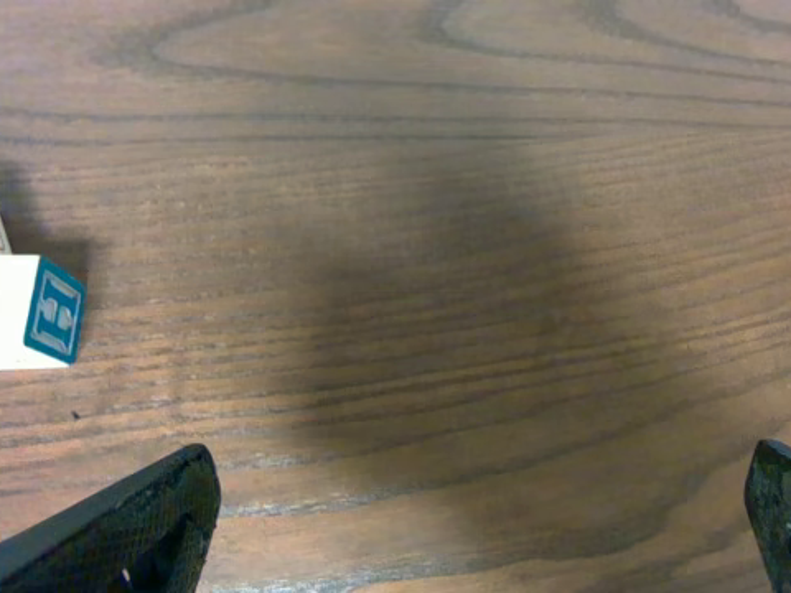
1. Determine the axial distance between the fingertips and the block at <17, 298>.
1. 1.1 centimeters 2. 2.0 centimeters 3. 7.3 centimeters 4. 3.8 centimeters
3
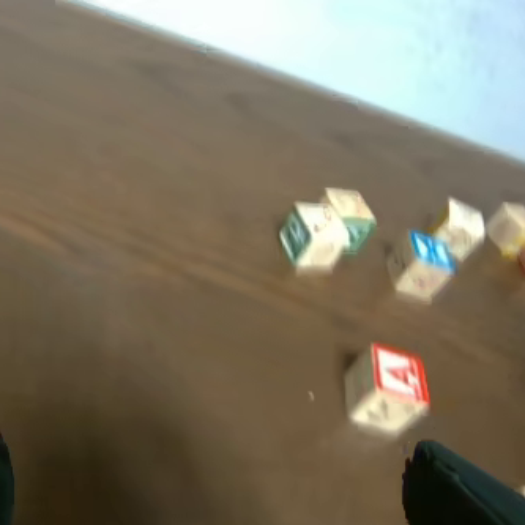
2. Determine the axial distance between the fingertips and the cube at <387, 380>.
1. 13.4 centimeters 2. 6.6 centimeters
1
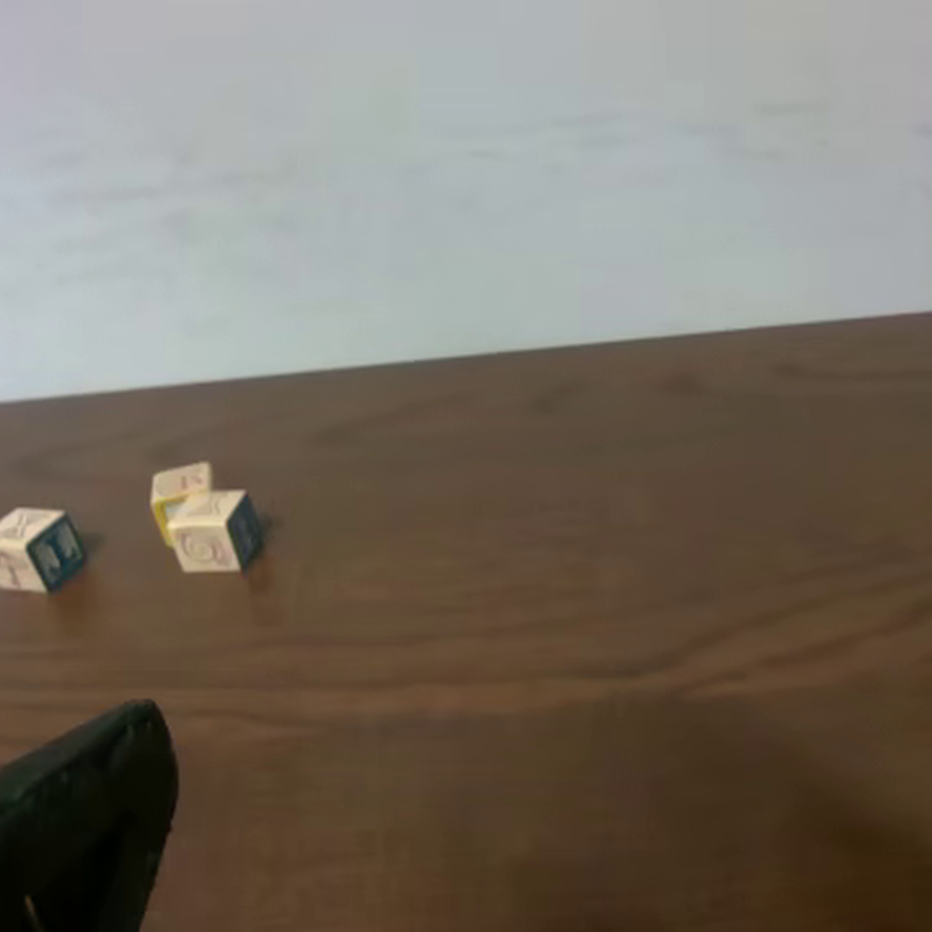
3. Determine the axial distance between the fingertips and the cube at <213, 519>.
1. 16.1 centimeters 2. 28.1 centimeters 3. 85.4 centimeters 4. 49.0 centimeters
2
